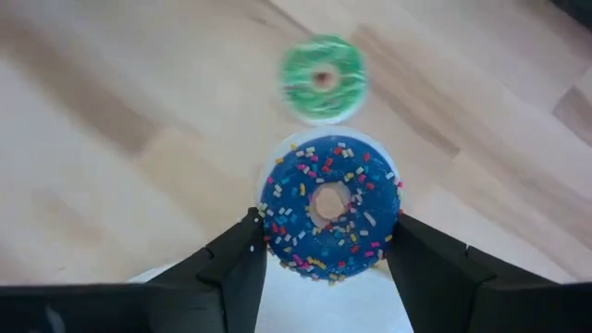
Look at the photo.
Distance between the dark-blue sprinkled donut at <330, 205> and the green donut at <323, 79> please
Approx. 8.9 cm
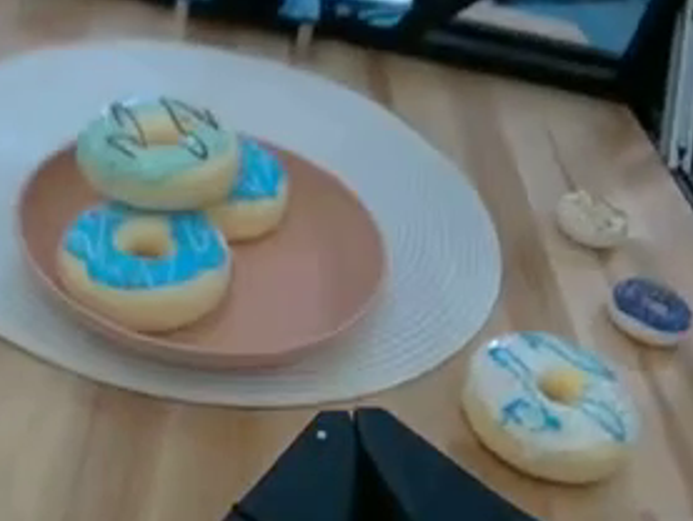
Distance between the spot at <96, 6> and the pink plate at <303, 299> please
Approx. 39.5 cm
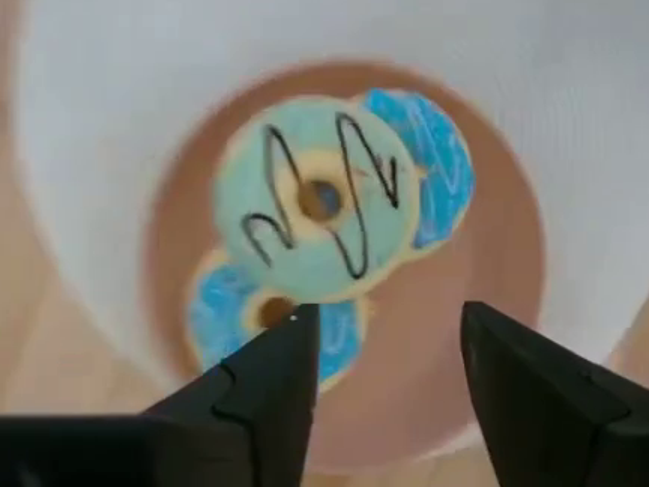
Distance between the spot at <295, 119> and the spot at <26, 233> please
Approx. 14.2 cm
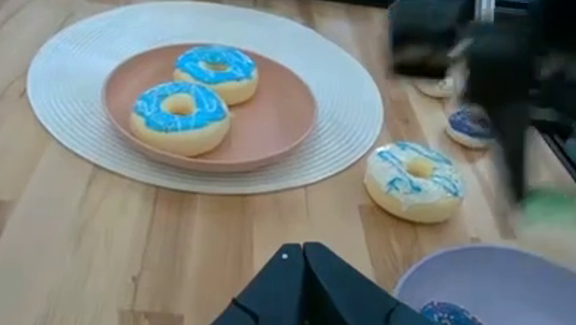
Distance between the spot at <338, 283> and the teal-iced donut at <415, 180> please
Approx. 31.9 cm
